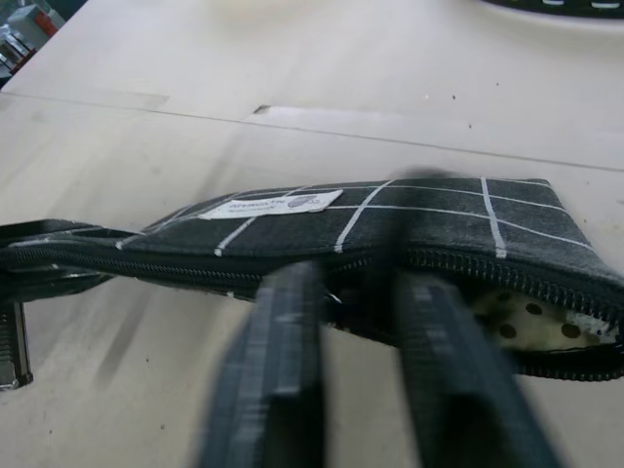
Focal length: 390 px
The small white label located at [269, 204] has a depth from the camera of 5.5in.
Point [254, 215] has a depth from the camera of 5.1in.
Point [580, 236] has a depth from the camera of 4.0in.
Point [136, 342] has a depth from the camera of 8.4in.
